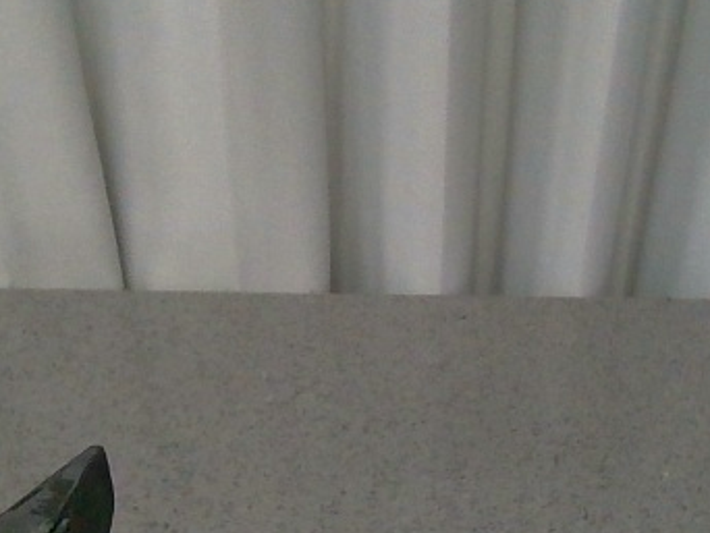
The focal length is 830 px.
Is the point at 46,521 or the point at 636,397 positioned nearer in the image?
the point at 46,521

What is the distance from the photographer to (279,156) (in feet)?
2.08

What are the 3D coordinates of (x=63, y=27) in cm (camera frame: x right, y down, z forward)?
(-20.6, -16.9, 58.8)

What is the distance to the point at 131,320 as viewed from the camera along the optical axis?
65.5 cm

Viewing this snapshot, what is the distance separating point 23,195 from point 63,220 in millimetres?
35

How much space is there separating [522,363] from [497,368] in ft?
0.07

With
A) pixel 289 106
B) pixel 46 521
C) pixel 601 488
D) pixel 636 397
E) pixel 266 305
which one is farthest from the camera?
pixel 266 305

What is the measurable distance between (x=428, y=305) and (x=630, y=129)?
0.21m

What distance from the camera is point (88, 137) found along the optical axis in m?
0.64

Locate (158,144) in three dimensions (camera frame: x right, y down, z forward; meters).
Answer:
(-0.151, -0.094, 0.641)

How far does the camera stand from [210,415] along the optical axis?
21.86 inches

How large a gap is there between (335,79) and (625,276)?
311 mm

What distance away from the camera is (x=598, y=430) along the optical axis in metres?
0.54

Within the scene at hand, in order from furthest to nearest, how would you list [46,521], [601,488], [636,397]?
1. [636,397]
2. [601,488]
3. [46,521]

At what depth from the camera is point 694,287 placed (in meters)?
0.71

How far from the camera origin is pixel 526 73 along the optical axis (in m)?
0.64

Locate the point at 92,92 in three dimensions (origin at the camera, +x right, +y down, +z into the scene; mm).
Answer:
(-199, -132, 630)

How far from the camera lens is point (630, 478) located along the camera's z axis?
0.50 metres

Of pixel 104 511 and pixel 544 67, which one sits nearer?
pixel 104 511

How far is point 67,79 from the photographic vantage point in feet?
1.98

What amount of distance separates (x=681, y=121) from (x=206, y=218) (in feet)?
1.28

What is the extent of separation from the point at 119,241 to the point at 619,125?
0.41m
